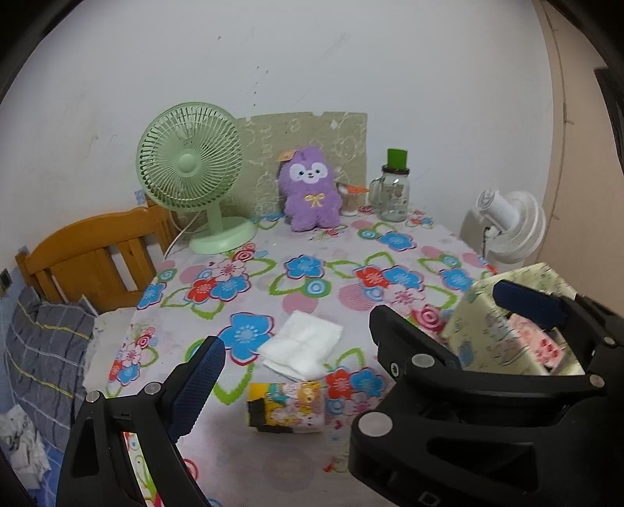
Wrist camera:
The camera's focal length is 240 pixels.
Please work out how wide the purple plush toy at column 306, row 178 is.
11.9 cm
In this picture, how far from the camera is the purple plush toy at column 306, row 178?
52.9 cm
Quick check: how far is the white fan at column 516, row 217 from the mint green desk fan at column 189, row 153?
94.6 cm
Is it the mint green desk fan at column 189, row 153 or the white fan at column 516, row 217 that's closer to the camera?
the mint green desk fan
